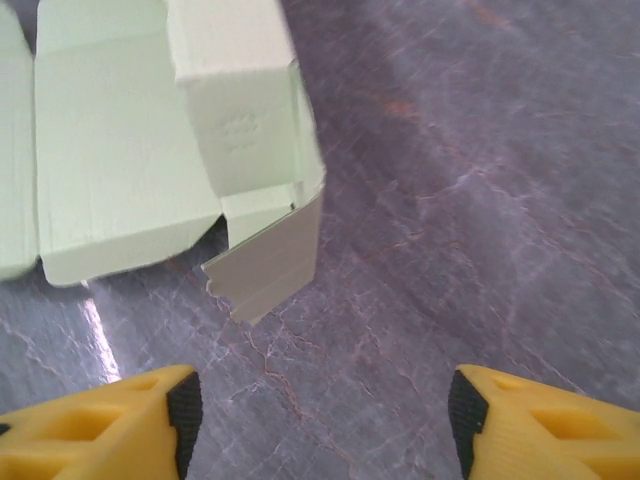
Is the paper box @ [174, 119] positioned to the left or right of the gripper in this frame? left
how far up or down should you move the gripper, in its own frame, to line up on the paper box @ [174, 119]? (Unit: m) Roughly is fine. up 0.03
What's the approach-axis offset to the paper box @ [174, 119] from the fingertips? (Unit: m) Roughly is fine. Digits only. 0.18
